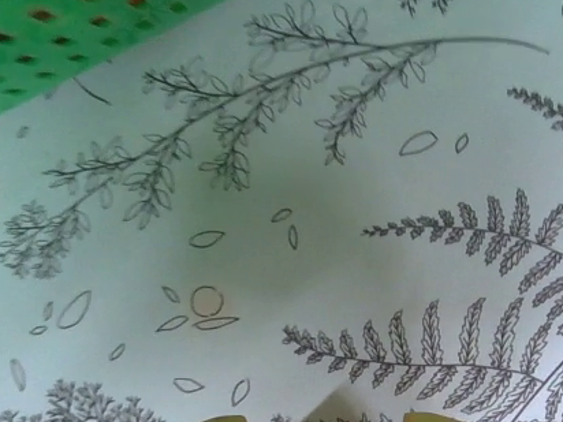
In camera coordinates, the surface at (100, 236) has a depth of 12.7 cm.
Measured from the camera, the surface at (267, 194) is 12.1 cm away.
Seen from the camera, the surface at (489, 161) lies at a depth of 11.3 cm.
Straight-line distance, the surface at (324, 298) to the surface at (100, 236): 5.4 cm.
